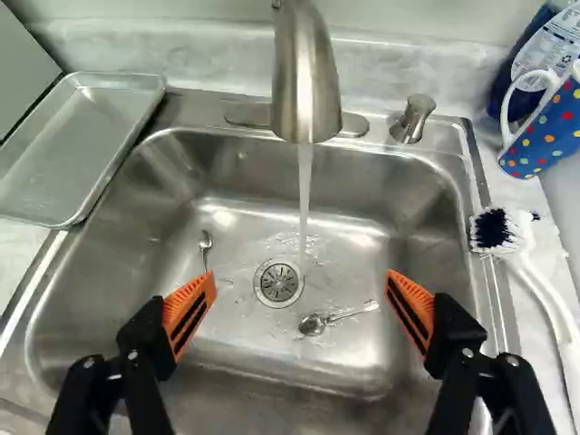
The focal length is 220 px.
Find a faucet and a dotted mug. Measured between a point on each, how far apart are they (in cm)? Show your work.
Faucet: at (306, 112), depth ≈ 14.0 cm
Dotted mug: at (524, 153), depth ≈ 29.8 cm
Difference across the image ≈ 31.6 cm
Depth difference = 29.8 - 14.0 = 15.8 cm
Distance = √(difference across the image² + depth difference²) = √(31.6² + 15.8²) = 35.3 cm
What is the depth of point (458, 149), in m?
0.357
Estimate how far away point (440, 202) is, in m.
0.347
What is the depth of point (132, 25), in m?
0.363
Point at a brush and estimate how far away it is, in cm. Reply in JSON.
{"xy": [500, 233], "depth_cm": 25.0}
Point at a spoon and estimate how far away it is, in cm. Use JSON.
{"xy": [313, 325], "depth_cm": 44.9}
